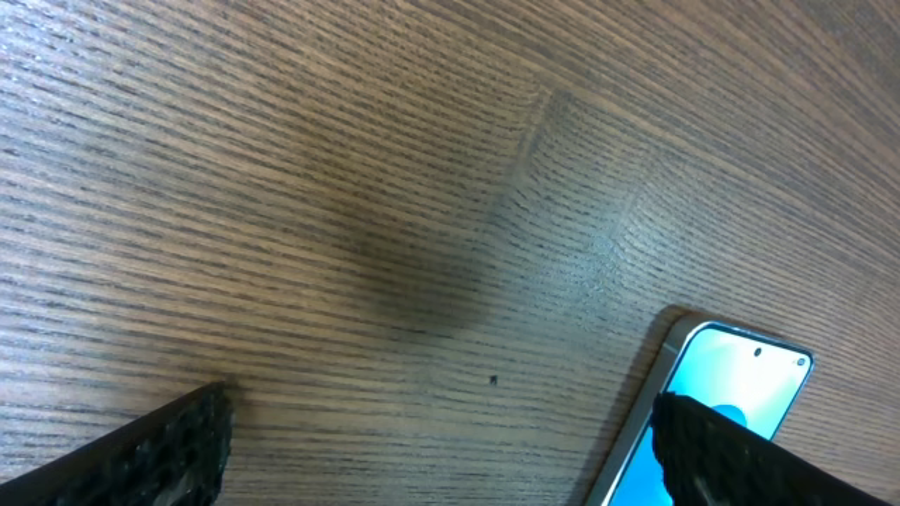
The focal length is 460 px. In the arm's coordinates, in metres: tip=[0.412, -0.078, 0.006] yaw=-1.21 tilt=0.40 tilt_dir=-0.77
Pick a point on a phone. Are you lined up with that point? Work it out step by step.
Phone: at (723, 364)
Where the gripper would land: (417, 366)
Error right in the image ≈ 0.101 m
Error up in the image ≈ -0.015 m
Image right, in the arm's axes = (cos(yaw), sin(yaw)) = (cos(-1.21), sin(-1.21)) = (0.353, -0.936)
Image up, in the arm's axes = (-sin(yaw), cos(yaw)) = (0.936, 0.353)
Move = error right * image right + error up * image up = 0.101 * (0.353, -0.936) + (-0.015) * (0.936, 0.353) = (0.022, -0.100) m
Goal = tip + move = (0.412, -0.078) + (0.022, -0.100) = (0.434, -0.178) m
Length of the move = sqrt(0.022^2 + (-0.100)^2) = 0.102 m
Lined up (within 0.02 m)? 0.102 >= 0.02, so no
